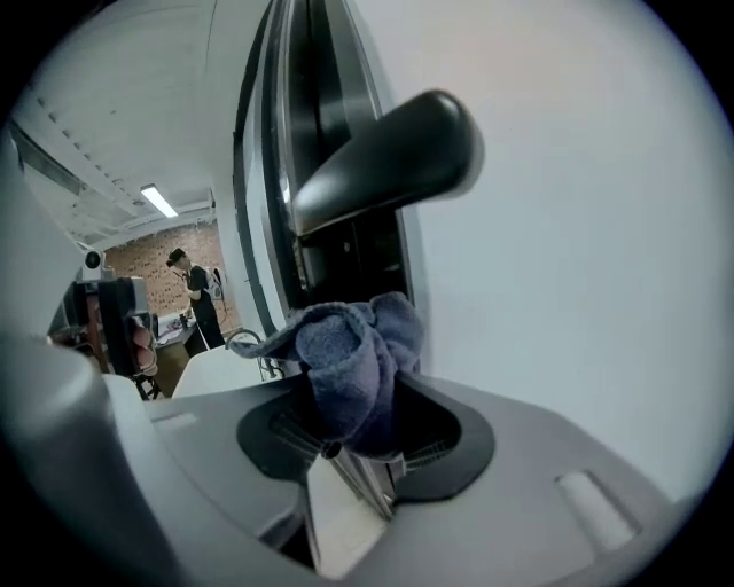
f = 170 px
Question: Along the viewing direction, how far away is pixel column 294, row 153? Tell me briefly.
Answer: Around 13.1 centimetres.

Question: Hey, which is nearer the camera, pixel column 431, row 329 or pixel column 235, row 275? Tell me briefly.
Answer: Pixel column 431, row 329.

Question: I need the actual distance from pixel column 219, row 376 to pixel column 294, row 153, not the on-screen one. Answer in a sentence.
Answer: The distance is about 172.8 centimetres.

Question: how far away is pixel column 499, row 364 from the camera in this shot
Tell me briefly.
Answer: Roughly 8.6 centimetres from the viewpoint.

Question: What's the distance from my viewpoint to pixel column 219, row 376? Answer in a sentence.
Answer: The camera is 108.4 centimetres from pixel column 219, row 376.

